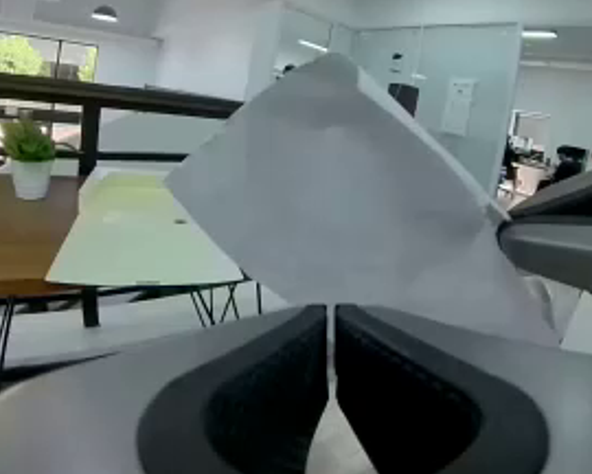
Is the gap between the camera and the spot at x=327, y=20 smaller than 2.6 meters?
no
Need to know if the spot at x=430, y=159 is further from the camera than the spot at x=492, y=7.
no
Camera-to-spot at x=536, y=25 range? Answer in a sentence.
The distance between the lens and the spot at x=536, y=25 is 2.39 meters.
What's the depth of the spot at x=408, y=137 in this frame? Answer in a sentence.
The photo places the spot at x=408, y=137 at a depth of 0.14 meters.
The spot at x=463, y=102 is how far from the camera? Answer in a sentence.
From where the picture was taken, the spot at x=463, y=102 is about 3.25 meters away.
